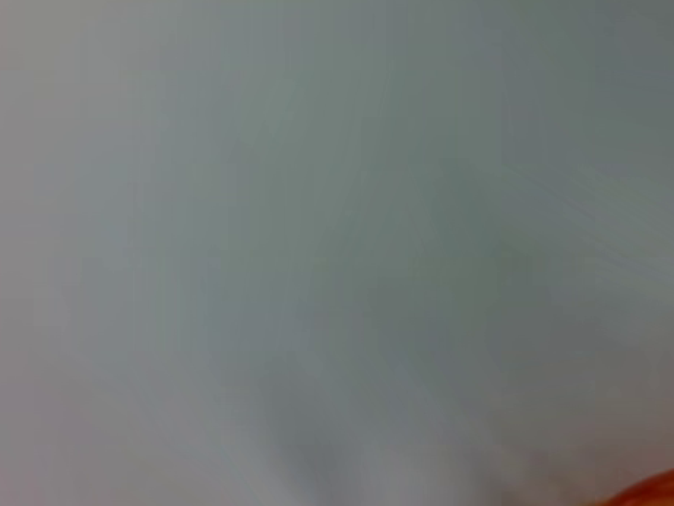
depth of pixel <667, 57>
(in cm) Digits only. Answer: 26.3
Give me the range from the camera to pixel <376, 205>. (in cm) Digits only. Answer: 25.2
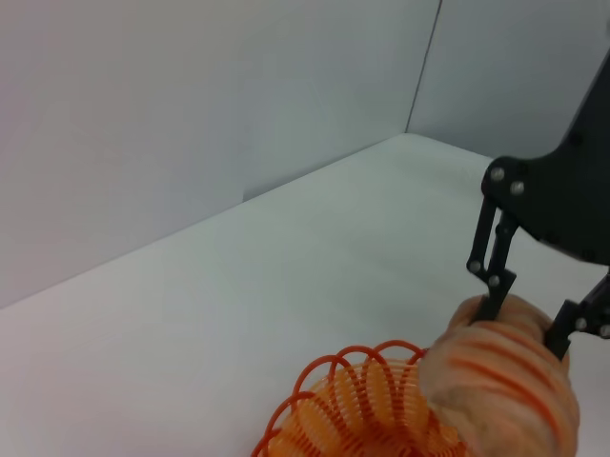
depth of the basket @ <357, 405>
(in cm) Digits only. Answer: 33.3
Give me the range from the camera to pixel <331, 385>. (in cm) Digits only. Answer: 32.3
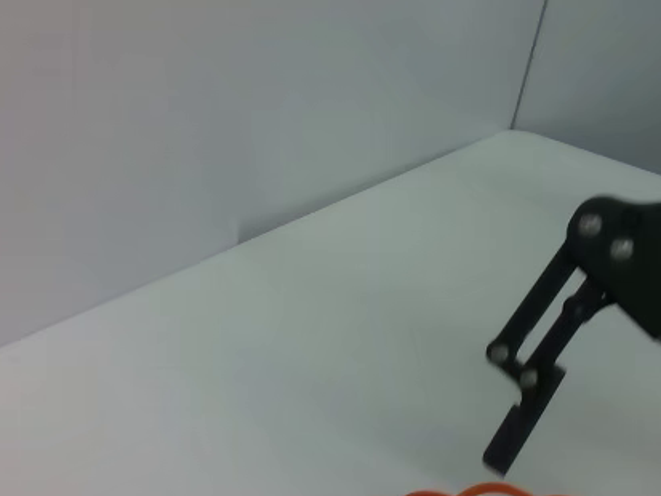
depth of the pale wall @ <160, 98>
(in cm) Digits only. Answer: 49.2
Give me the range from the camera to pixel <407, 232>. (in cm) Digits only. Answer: 65.3
